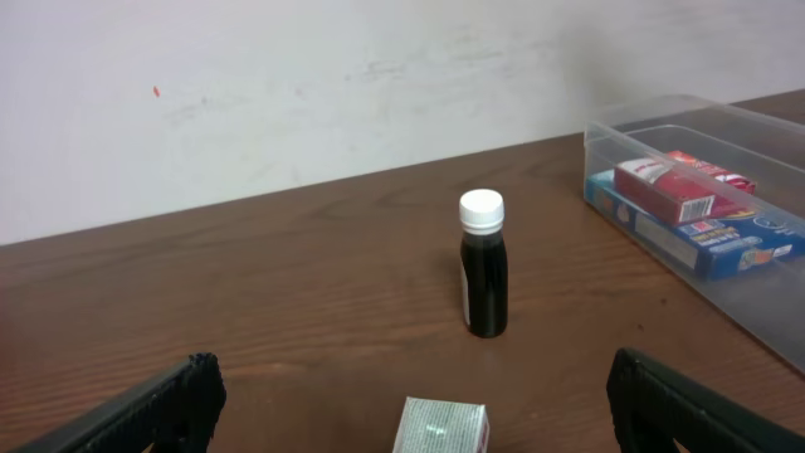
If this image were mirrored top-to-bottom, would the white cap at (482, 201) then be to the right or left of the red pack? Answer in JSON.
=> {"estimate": "left"}
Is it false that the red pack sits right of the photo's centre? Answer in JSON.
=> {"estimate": "no"}
